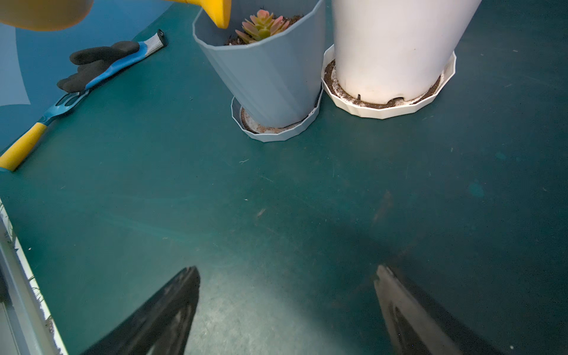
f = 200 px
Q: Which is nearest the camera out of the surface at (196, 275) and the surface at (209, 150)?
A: surface at (196, 275)
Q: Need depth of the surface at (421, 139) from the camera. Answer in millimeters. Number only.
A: 239
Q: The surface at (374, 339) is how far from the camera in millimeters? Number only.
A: 166
